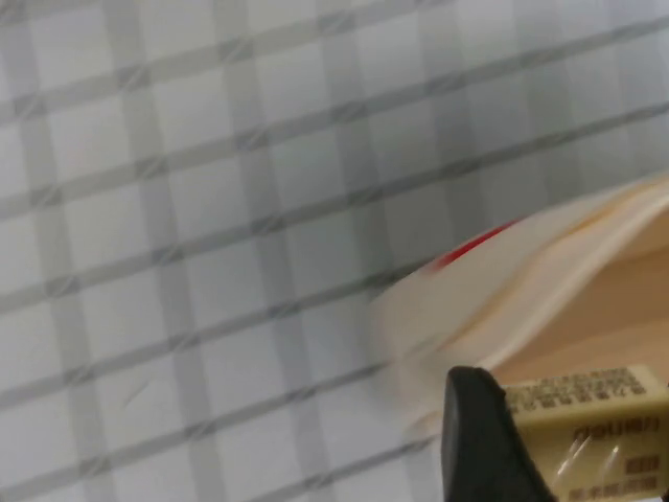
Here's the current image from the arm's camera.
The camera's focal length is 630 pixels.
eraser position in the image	(585, 433)
